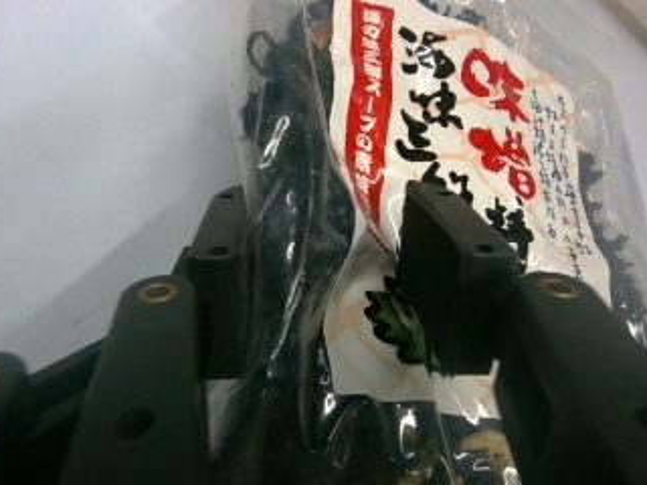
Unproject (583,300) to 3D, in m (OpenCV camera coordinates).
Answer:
(0.040, 0.009, 0.069)

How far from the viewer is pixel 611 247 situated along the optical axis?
0.489 ft

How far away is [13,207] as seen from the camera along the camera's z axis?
9.6 cm

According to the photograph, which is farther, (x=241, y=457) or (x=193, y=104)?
(x=193, y=104)

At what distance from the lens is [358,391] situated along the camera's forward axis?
0.073 m

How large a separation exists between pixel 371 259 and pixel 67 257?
0.068 meters

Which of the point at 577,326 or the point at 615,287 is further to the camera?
the point at 615,287

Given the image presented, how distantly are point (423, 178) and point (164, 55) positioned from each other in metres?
0.082

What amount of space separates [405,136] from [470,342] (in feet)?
0.200

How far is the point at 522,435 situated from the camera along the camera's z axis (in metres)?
0.065

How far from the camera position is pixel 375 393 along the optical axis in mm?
74

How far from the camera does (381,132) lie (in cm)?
11.3

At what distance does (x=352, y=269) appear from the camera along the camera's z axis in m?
0.087

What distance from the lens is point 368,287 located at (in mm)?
87

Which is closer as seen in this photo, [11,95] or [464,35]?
[11,95]

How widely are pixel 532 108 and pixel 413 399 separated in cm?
11.7

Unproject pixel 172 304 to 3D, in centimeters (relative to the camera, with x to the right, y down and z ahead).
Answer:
(-2.3, 0.9, 6.5)

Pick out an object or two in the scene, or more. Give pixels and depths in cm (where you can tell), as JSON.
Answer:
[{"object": "white table cover", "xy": [27, 132], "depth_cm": 10.2}, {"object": "clear seaweed packet", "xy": [441, 182]}]
